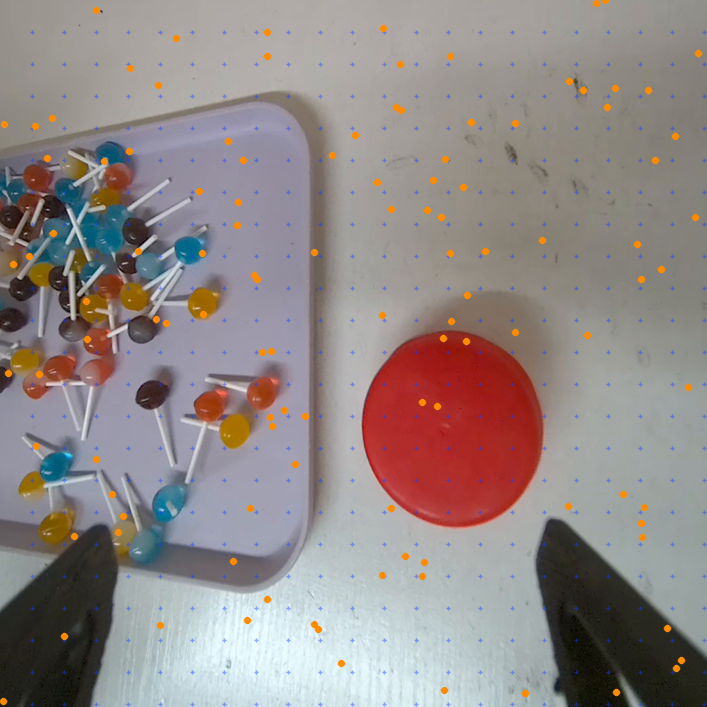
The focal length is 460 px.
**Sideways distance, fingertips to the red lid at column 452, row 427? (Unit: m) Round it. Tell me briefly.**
Should be 0.05 meters right.

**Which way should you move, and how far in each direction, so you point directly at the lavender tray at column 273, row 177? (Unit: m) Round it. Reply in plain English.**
Needs 0.02 meters left and 0.03 meters up to point at the lavender tray at column 273, row 177.

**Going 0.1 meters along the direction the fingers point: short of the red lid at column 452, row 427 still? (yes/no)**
no

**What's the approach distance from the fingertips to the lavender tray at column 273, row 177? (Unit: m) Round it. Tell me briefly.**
0.18 meters or so.

